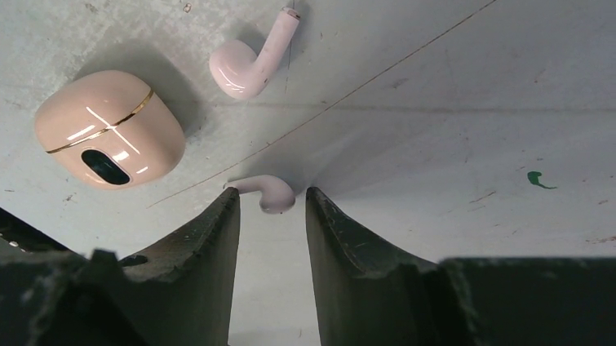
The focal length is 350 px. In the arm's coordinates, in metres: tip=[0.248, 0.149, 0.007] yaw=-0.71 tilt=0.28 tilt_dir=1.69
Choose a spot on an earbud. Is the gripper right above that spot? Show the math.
Earbud: pixel (242, 70)
Where the gripper would land: (271, 192)
Gap right in the picture ≈ -0.005 m
Gap up in the picture ≈ 0.061 m
Picture right, in the arm's axes = (cos(yaw), sin(yaw)) = (cos(-0.71), sin(-0.71)) = (0.758, -0.652)
Picture up, in the arm's axes = (-sin(yaw), cos(yaw)) = (0.652, 0.758)
Move = gap right * picture right + gap up * picture up = -0.005 * (0.758, -0.652) + 0.061 * (0.652, 0.758) = (0.036, 0.049) m
New position = tip + move = (0.248, 0.149) + (0.036, 0.049) = (0.284, 0.198) m
Distance to move = sqrt(0.036^2 + 0.049^2) = 0.061 m
Lined up (within 0.02 m)? 0.061 >= 0.02, so no
